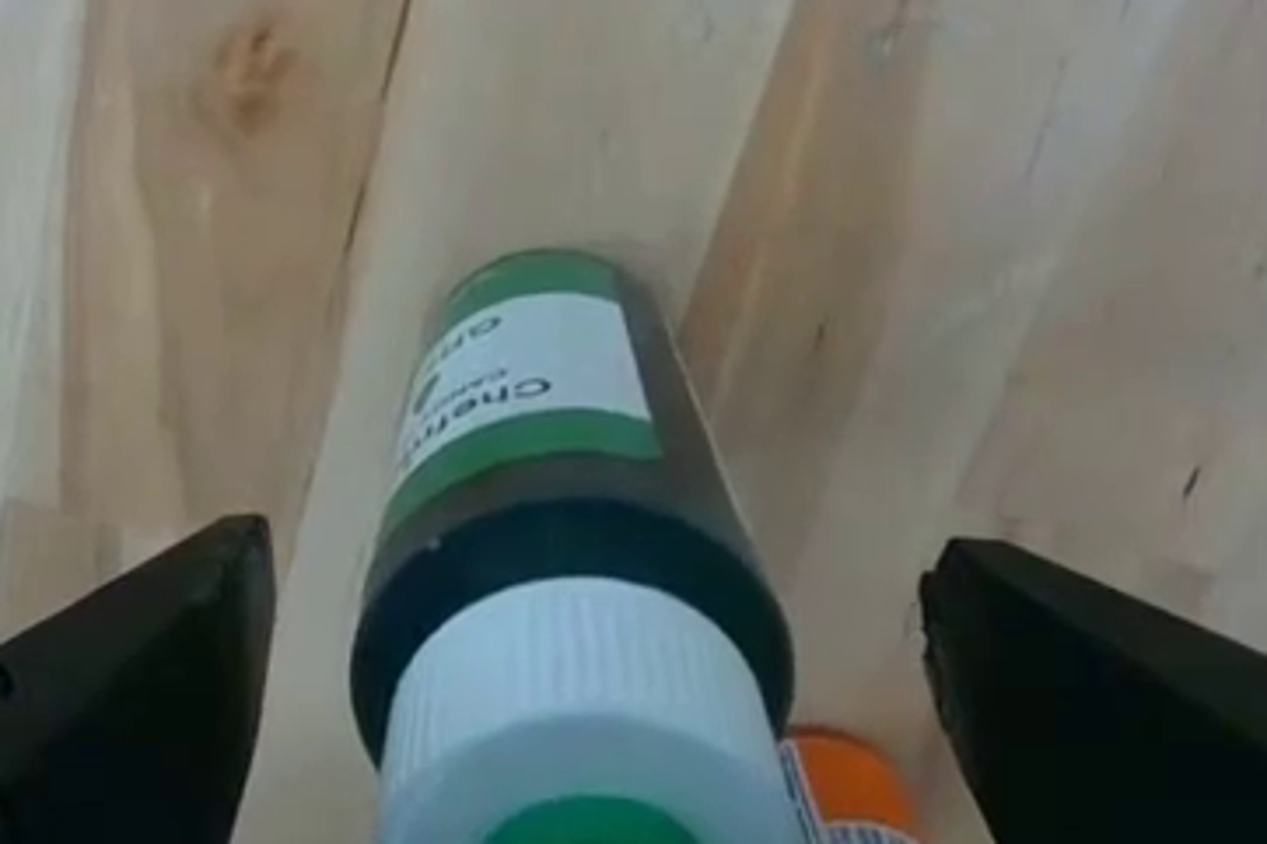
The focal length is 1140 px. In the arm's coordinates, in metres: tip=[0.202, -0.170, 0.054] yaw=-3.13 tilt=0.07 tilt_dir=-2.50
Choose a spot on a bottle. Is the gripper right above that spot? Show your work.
Bottle: at (572, 656)
Where the gripper would land: (611, 573)
Error right in the picture ~ -0.008 m
Error up in the picture ~ 0.013 m (as if seen from straight overhead; perspective puts the point's pixel below the landing spot)
Picture right, in the arm's axes = (cos(yaw), sin(yaw)) = (cos(-3.13), sin(-3.13)) = (-1.000, -0.012)
Picture up, in the arm's axes = (-sin(yaw), cos(yaw)) = (0.012, -1.000)
Move = error right * picture right + error up * picture up = -0.008 * (-1.000, -0.012) + 0.013 * (0.012, -1.000) = (0.008, -0.013) m
New position = tip + move = (0.202, -0.170) + (0.008, -0.013) = (0.210, -0.183) m
Length of the move = sqrt(0.008**2 + (-0.013)**2) = 0.015 m
Lined up (within 0.02 m)? 0.015 < 0.02, so yes
